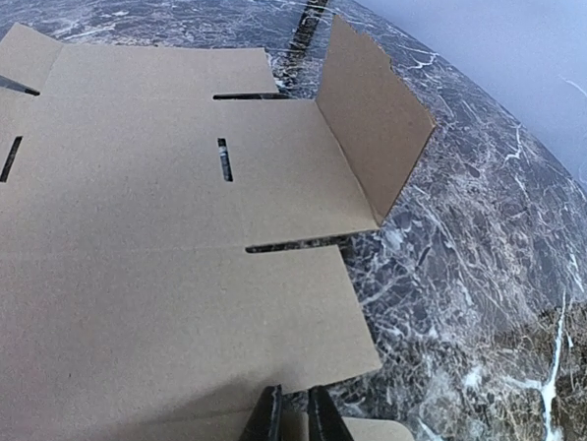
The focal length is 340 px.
**The slit seen at <18, 140> sits toward which compass direction, east or west, if this photo was taken with the camera level and looking south?**
east

**If arms enter from the left and right edges of the photo and the nearer arm always does the grasp, should the right arm take the cardboard seen at <132, 307>?**
no

**Suppose a robot drags the cardboard seen at <132, 307> a little to the right. Relative to the image, is that toward the centre or away from the centre?**
toward the centre

